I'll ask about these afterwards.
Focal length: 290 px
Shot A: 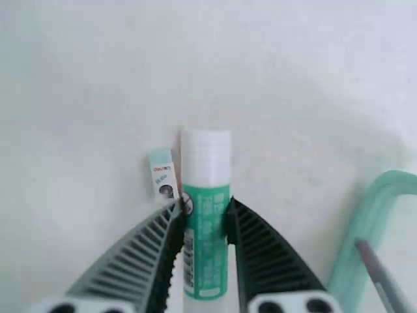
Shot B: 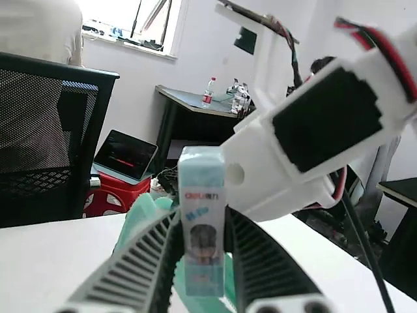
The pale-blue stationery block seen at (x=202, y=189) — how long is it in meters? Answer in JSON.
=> {"result_m": 0.065}
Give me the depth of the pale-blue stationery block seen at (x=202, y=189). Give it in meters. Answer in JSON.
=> {"result_m": 0.113}
